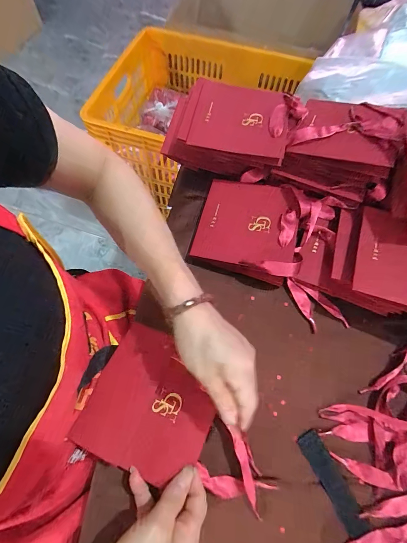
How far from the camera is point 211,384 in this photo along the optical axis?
0.236 metres

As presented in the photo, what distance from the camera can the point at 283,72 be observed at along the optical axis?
84.4 centimetres

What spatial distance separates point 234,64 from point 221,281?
85.6 centimetres

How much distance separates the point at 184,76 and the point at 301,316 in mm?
1006

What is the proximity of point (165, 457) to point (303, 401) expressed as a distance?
6.74 inches

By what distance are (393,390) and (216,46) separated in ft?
3.396

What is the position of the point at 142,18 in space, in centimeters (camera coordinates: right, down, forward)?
(-41.6, -173.6, 184.3)

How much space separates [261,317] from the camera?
0.368 m

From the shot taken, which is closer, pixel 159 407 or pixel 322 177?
pixel 159 407

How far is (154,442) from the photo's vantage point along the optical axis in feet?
0.926

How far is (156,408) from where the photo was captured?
300 millimetres

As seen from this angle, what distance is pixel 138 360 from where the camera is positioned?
323mm

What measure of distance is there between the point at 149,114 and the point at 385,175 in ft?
2.769

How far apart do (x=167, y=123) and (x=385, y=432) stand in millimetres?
994

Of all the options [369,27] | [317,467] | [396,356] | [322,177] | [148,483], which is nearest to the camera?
[148,483]

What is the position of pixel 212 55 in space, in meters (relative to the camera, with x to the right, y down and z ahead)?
(0.030, -0.712, 0.887)

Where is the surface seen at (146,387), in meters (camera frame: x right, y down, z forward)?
(-0.066, 0.134, 0.311)

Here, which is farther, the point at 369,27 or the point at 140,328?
the point at 369,27

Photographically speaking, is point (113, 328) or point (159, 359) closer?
point (159, 359)

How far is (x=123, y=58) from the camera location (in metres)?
1.028

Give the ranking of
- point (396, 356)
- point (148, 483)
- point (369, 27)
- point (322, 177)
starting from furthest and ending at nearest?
point (369, 27) > point (322, 177) > point (396, 356) > point (148, 483)

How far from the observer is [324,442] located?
307 mm

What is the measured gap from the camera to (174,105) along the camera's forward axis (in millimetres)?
974
